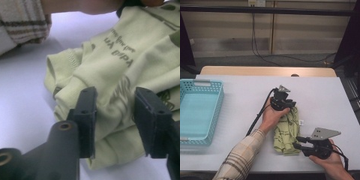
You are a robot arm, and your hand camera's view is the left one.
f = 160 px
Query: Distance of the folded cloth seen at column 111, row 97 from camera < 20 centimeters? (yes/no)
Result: Yes
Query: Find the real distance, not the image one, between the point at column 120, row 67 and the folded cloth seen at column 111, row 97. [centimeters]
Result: Around 2.3 centimeters
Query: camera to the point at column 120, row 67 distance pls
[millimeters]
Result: Around 106 millimeters
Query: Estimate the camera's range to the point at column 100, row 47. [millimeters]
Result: Around 127 millimeters
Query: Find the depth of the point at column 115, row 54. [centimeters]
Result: Around 11.4 centimeters
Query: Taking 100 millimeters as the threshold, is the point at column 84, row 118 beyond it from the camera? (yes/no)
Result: No
